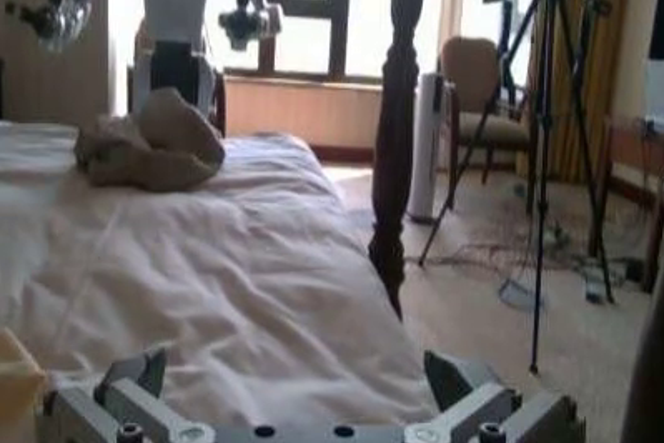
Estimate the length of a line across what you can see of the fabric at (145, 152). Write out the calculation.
Physical span ≈ 29.1 cm
Edges: (91, 179), (207, 122)
Span in pixels = √((207 − 91)² + (179 − 122)²) = 129 px
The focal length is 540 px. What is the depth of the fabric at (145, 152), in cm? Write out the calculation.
Distance = focal length × physical span ÷ span in pixels = 540 × 29.1 ÷ 129 = 121.8 cm
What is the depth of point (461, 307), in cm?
228.5
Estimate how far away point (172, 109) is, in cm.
136.8
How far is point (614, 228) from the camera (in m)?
3.43
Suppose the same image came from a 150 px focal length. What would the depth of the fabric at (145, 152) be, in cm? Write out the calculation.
Distance = focal length × physical span ÷ span in pixels = 150 × 29.1 ÷ 129 = 33.8 cm
